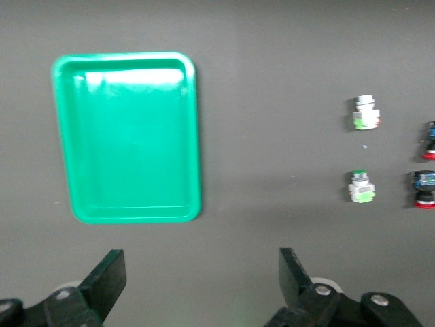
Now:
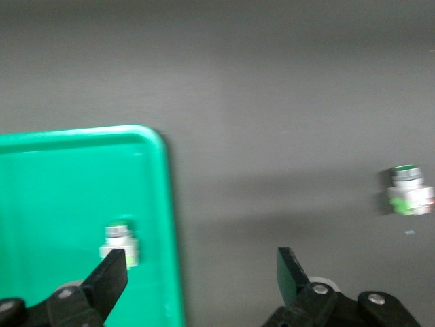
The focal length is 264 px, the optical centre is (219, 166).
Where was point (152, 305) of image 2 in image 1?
[178, 187]
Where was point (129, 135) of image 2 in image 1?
[171, 59]
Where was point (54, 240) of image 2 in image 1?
[112, 135]
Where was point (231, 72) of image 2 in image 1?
[246, 19]
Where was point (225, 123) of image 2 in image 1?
[239, 57]
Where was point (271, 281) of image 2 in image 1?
[263, 176]
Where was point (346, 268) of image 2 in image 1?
[318, 171]
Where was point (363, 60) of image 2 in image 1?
[344, 15]
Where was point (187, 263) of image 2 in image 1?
[205, 159]
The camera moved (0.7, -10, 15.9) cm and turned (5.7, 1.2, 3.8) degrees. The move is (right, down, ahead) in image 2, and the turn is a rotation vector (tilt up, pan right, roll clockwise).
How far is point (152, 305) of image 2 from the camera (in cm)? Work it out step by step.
Same point in image 1: (178, 187)
Lens distortion: small
Corrected for the turn = (178, 187) rotated by (-5.7, -1.2, -3.8) degrees = (174, 217)
Disparity in y = 217 - 305 = -88 px
Pixels from centre = 217 - 166 = 51 px
Depth = (focal length * move down - pixels from centre * move ahead) / disparity = (264 * (-10) - 51 * 15.9) / (-88) = (-2640 - 810.9) / (-88) = -3450.9 / (-88) = 39.2 cm
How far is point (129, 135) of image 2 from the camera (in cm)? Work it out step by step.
Same point in image 1: (171, 59)
Lens distortion: small
Corrected for the turn = (171, 59) rotated by (-5.7, -1.2, -3.8) degrees = (161, 92)
Disparity in y = 92 - 135 = -43 px
Pixels from centre = 92 - 166 = -74 px
Depth = (focal length * move down - pixels from centre * move ahead) / disparity = (264 * (-10) - (-74) * 15.9) / (-43) = (-2640 - (-1176.6)) / (-43) = -1463.4 / (-43) = 34.0 cm
